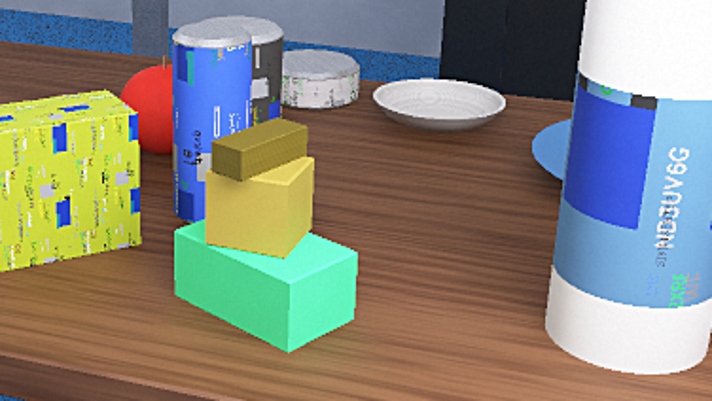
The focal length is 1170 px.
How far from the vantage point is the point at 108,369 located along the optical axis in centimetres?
62.1

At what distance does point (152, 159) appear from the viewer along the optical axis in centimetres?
91.2

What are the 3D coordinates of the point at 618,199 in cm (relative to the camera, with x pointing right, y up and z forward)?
(13.3, 0.1, 62.4)

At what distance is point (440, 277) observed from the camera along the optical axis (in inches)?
29.51

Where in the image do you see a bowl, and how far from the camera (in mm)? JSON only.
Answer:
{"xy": [438, 104], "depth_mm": 1054}

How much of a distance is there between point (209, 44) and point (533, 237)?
0.256 metres

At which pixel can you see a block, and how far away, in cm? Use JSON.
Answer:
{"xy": [260, 209], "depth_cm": 64.8}

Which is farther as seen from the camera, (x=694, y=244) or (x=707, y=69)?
(x=694, y=244)

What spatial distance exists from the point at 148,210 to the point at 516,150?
1.041 ft

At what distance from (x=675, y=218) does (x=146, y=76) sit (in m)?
0.435

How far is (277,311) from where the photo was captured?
64.5 centimetres

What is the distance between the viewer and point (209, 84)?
752 mm

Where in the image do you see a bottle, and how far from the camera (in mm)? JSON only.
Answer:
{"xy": [667, 84], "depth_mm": 594}

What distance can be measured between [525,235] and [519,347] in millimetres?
155

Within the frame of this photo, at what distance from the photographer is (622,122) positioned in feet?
2.001

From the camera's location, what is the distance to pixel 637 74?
23.55 inches

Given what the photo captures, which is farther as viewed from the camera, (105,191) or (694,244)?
(105,191)

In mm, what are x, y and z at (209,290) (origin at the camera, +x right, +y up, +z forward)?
(-85, -53, 679)

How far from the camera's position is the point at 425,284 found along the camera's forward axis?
0.739 metres
